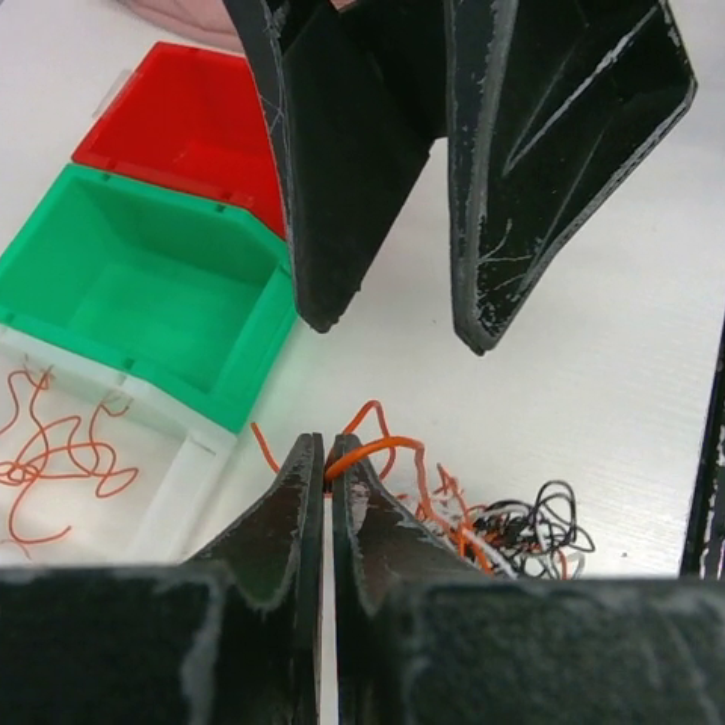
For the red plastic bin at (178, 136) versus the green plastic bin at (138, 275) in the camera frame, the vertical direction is up.
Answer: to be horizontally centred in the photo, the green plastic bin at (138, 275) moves right.
